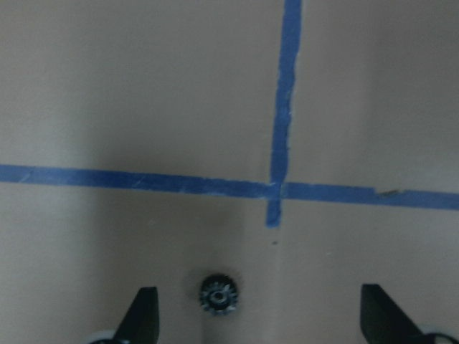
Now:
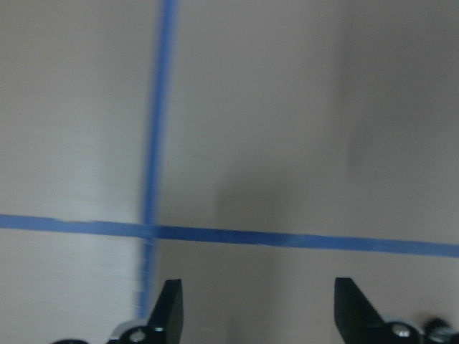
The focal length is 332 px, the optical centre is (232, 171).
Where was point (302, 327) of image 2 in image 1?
[321, 318]
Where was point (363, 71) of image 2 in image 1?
out of view
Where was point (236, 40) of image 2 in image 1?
out of view
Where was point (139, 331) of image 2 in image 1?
on the gripper
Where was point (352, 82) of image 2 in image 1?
out of view
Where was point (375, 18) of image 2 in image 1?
out of view
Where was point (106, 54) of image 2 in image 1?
out of view
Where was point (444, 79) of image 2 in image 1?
out of view
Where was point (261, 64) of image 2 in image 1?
out of view
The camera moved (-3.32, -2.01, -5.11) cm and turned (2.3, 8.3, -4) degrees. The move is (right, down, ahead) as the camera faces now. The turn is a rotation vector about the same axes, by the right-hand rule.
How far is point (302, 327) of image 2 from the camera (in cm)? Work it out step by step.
Match in image 1: (321, 318)
Lens distortion: small
Without the rotation = (321, 318) rotated by (-2.3, -8.3, 4) degrees = (262, 334)
Shift in x = 262 - 302 = -40 px
Pixels from centre = 262 - 232 = 30 px
Depth = (focal length · move right - pixels from centre · move ahead) / shift = (332 · (-3.32) - 30 · (-5.11)) / (-40) = (-1102.24 - (-153.3)) / (-40) = -948.94 / (-40) = 23.7 cm
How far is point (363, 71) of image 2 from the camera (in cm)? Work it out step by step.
Match in image 1: out of view, so can't triangulate
Depth by eye ≈ 21.5 cm
